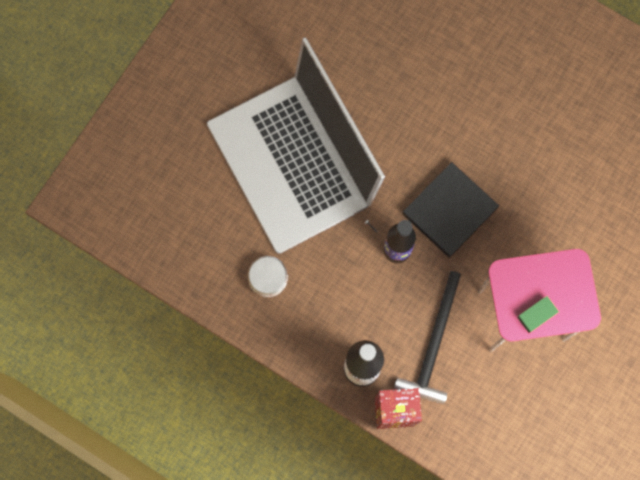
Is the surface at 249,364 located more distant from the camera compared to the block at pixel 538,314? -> Yes
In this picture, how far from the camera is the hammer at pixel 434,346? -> About 2.65 m
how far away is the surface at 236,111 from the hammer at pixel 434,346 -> About 0.68 m
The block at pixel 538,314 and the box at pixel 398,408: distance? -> About 0.33 m
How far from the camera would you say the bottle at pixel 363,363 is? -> About 2.43 m
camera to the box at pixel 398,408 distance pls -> About 2.46 m
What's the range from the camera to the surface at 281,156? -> About 2.75 m
